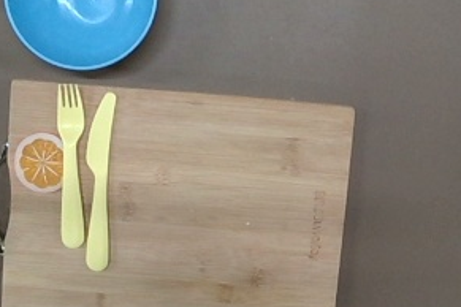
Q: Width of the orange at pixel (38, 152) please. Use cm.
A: 4.6 centimetres.
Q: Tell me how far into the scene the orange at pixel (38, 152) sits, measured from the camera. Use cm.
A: 58.7 centimetres.
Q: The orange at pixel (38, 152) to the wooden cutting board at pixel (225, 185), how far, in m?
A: 0.182 metres.
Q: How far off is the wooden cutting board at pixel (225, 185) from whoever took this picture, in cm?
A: 59.6 centimetres.
